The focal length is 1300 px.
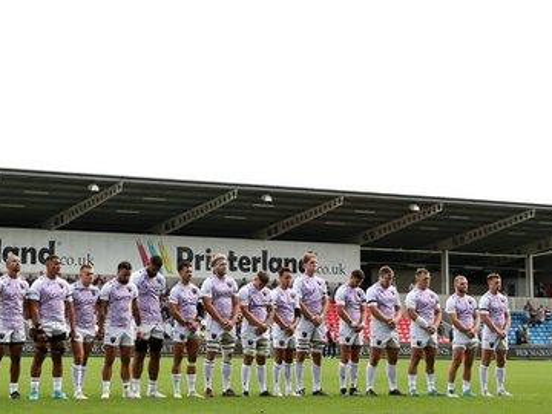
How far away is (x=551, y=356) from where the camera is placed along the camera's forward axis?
2295 inches

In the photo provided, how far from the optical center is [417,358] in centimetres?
2310

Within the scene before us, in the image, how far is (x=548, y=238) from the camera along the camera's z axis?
232 ft

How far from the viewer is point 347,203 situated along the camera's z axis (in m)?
59.6

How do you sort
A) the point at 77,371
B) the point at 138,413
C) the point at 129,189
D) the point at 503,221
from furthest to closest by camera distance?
the point at 503,221
the point at 129,189
the point at 77,371
the point at 138,413

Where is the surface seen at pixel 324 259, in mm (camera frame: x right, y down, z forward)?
(2412, 2642, 64705)

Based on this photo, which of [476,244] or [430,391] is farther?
[476,244]

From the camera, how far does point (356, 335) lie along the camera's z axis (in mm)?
23289

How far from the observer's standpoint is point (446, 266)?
70.1 m

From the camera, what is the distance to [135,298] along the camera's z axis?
2145 centimetres

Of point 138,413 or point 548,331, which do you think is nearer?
point 138,413

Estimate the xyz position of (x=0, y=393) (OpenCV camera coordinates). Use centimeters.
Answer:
(-472, 320, 2246)

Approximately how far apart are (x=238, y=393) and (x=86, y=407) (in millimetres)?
5112

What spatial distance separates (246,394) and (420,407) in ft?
12.5

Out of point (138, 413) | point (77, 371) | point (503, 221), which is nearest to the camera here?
point (138, 413)

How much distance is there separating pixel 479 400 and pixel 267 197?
35.8 m

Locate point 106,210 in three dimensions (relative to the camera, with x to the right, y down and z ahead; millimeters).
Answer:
(-7663, 174, 59043)

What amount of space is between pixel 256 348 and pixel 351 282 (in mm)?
2167

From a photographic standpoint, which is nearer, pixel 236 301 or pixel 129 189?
pixel 236 301

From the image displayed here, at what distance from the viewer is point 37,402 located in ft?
64.0

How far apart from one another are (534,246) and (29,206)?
29.4 m

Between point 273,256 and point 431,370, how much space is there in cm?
4010

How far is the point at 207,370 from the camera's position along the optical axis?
2188 centimetres
